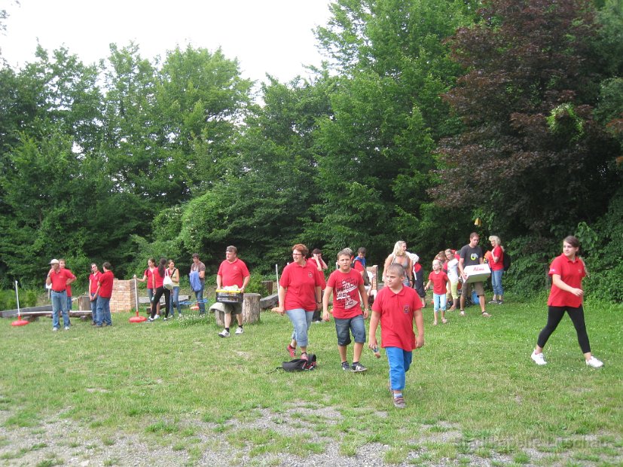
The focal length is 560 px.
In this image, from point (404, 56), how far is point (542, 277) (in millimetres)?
11329

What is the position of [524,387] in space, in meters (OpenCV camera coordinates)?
(2.52, 1.82, 6.59)

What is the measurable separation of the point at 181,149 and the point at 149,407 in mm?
30997

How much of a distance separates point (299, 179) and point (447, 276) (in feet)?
53.3

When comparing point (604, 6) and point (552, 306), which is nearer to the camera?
point (552, 306)

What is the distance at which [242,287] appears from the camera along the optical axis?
38.4 ft

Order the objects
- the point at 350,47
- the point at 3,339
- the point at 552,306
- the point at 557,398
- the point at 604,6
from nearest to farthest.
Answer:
the point at 557,398 < the point at 552,306 < the point at 3,339 < the point at 604,6 < the point at 350,47

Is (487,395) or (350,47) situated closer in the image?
(487,395)

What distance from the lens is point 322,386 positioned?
7195 mm

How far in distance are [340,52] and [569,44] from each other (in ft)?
50.6

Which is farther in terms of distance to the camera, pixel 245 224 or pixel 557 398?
pixel 245 224

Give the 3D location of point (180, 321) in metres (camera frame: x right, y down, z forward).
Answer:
(-3.50, 2.34, 14.88)

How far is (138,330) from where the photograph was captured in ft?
46.8

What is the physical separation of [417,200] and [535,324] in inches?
440

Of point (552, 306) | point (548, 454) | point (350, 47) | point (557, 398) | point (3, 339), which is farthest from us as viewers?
point (350, 47)

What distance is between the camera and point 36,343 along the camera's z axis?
12.6m

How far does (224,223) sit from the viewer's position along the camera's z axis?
30.0 metres

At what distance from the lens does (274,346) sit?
1045 centimetres

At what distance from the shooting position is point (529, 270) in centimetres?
1673

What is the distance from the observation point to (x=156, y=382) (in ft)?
25.7

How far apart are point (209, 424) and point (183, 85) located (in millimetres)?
35713

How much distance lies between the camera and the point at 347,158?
24422mm

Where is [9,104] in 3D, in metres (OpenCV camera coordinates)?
(-18.26, -7.81, 33.72)
